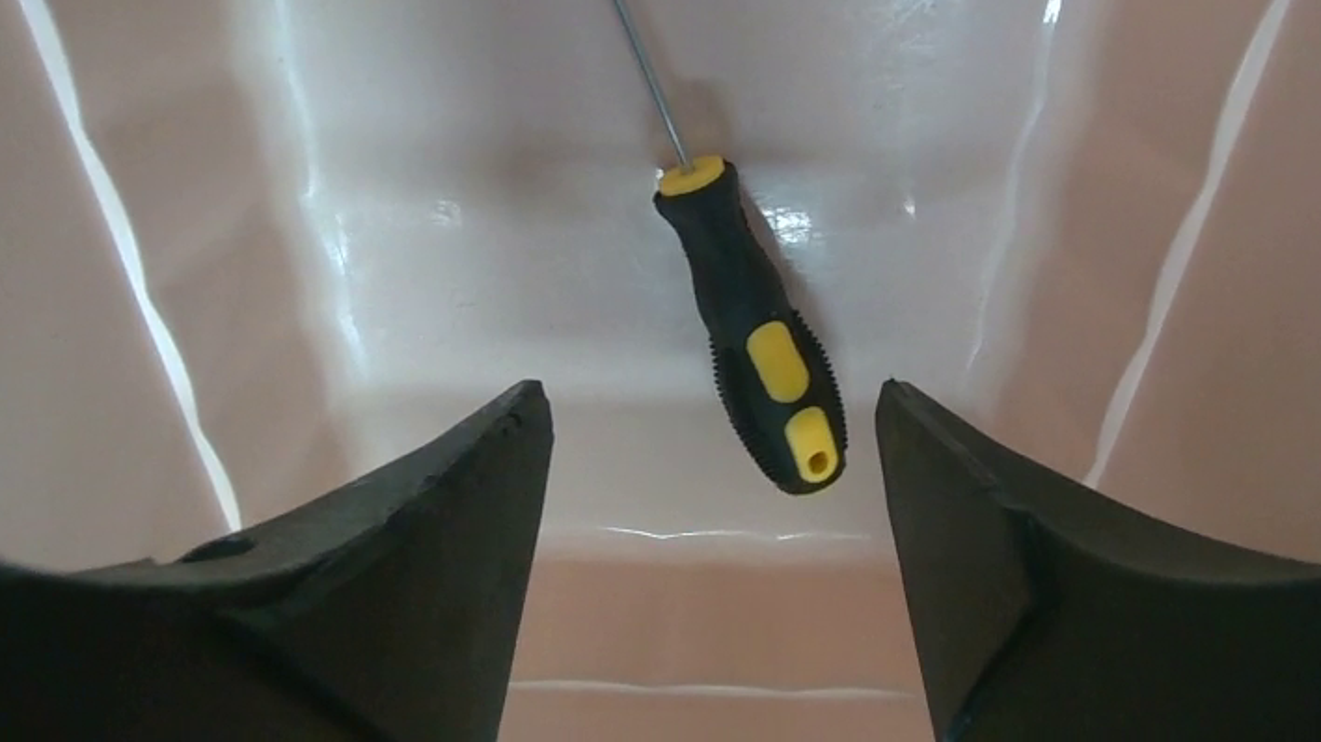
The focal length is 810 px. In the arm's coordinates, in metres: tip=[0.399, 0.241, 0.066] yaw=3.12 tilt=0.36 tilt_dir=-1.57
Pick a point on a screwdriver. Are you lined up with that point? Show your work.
Screwdriver: pixel (753, 336)
Going straight down, the gripper lands at: (718, 338)
Offset right in the image: about 0.007 m
Offset up in the image: about 0.001 m
Image right, in the arm's axes = (cos(yaw), sin(yaw)) = (cos(3.12), sin(3.12)) = (-1.000, 0.022)
Image up, in the arm's axes = (-sin(yaw), cos(yaw)) = (-0.022, -1.000)
Move = offset right * image right + offset up * image up = 0.007 * (-1.000, 0.022) + 0.001 * (-0.022, -1.000) = (-0.007, -0.001) m
New position = tip + move = (0.399, 0.241) + (-0.007, -0.001) = (0.392, 0.240) m
Distance to move = sqrt((-0.007)^2 + (-0.001)^2) = 0.007 m
Lined up (within 0.02 m)? 0.007 < 0.02, so yes
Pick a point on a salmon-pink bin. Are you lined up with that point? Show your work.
Salmon-pink bin: pixel (1275, 220)
Going straight down, the gripper lands at: (718, 338)
Offset right in the image: about 0.085 m
Offset up in the image: about 0.040 m
Image right, in the arm's axes = (cos(yaw), sin(yaw)) = (cos(3.12), sin(3.12)) = (-1.000, 0.022)
Image up, in the arm's axes = (-sin(yaw), cos(yaw)) = (-0.022, -1.000)
Move = offset right * image right + offset up * image up = 0.085 * (-1.000, 0.022) + 0.040 * (-0.022, -1.000) = (-0.086, -0.038) m
New position = tip + move = (0.399, 0.241) + (-0.086, -0.038) = (0.313, 0.203) m
Distance to move = sqrt((-0.086)^2 + (-0.038)^2) = 0.094 m
Lined up (within 0.02 m)? 0.094 >= 0.02, so no
